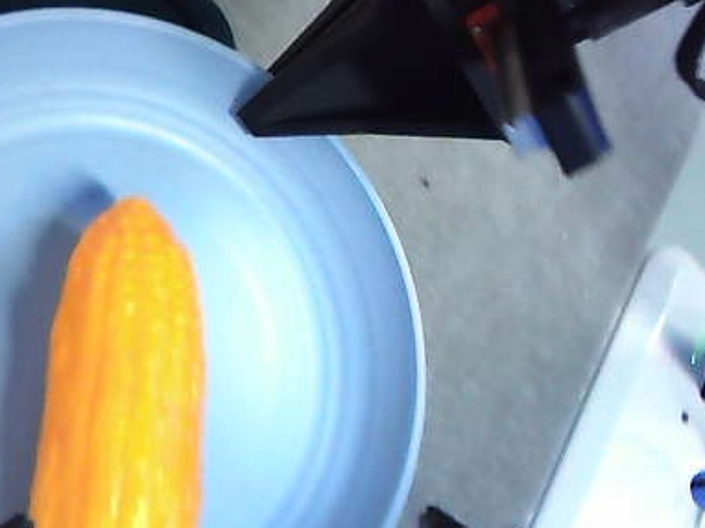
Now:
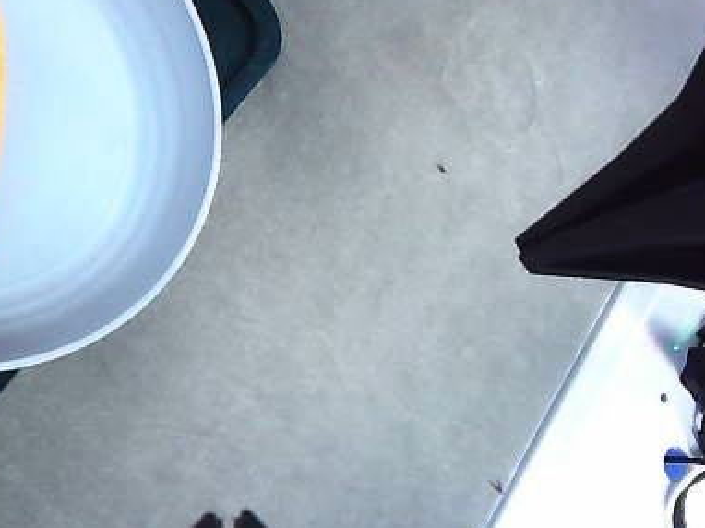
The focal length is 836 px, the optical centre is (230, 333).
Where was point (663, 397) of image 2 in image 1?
[684, 417]
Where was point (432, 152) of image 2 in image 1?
[414, 164]
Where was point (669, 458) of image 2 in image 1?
[695, 484]
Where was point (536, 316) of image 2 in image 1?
[541, 339]
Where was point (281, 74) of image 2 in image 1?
hidden
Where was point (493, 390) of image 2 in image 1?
[501, 426]
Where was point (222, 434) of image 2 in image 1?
hidden
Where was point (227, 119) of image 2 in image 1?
hidden
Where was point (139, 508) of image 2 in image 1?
out of view
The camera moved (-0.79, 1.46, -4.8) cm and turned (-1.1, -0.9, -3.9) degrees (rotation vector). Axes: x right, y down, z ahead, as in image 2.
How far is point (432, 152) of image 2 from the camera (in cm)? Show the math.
Same point in image 1: (414, 164)
Lens distortion: small
Corrected for the turn = (414, 164) rotated by (1.1, 0.9, 3.9) degrees = (440, 160)
Shift in x = 440 - 432 = 8 px, too small to triangulate
Depth by eye ~ 42.9 cm
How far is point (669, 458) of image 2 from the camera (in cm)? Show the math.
Same point in image 1: (695, 484)
Lens distortion: small
Corrected for the turn = (695, 484) rotated by (1.1, 0.9, 3.9) degrees = (700, 501)
Shift in y = 501 - 458 = 43 px
Pixels from centre = 501 - 333 = 168 px
Depth = (focal length * move down - pixels from centre * move ahead) / shift = (836 * 1.46 - 168 * (-4.8)) / 43 = (1220.56 - (-806.4)) / 43 = 2026.96 / 43 = 47.1 cm
